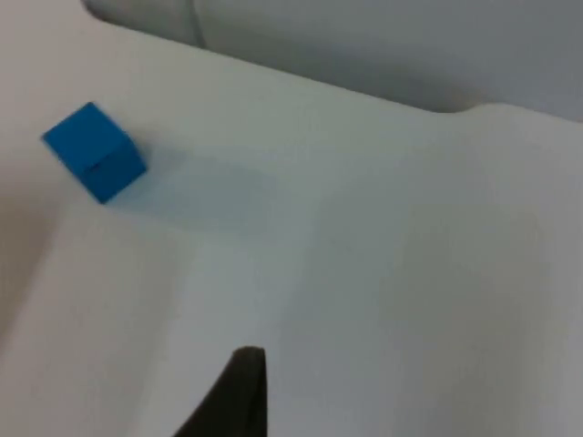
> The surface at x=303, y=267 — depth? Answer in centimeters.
44.2 cm
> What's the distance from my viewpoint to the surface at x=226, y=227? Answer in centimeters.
45.8 cm
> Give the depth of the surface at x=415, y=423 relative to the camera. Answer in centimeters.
38.9 cm
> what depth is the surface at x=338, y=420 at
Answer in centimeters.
39.1 cm
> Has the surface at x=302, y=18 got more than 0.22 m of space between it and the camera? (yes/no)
yes
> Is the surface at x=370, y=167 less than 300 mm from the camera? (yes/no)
no
